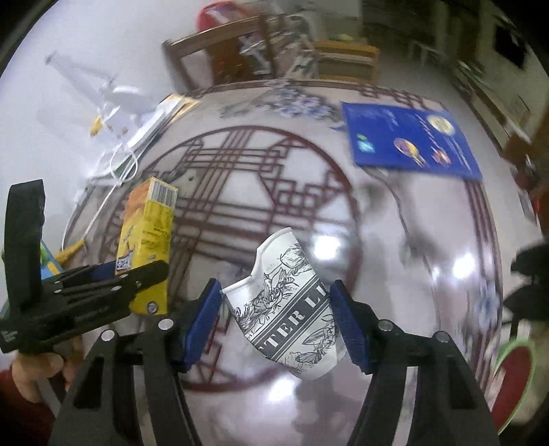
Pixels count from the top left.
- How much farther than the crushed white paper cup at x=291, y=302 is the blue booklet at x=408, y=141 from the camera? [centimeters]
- about 15.8 cm
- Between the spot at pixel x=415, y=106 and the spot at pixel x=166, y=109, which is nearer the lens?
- the spot at pixel x=415, y=106
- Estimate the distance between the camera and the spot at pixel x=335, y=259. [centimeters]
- about 21.9 cm
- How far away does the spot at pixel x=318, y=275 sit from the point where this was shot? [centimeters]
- about 21.4 cm
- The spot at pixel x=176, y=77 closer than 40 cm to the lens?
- no
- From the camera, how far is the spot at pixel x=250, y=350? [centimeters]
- about 18.8 cm
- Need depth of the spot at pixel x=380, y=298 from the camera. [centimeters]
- about 19.0 cm
